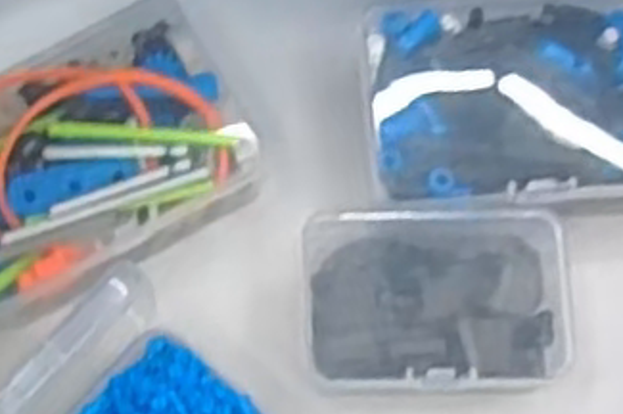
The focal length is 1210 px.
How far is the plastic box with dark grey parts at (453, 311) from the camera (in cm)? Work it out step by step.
Opposite edges: (304, 299), (570, 299)
Real size: about 7.8 cm
Size in pixels = 570 - 304 = 266 px
Distance from the camera = focal length * real size / size in pixels = 1210 * 7.8 / 266 = 35.5 cm
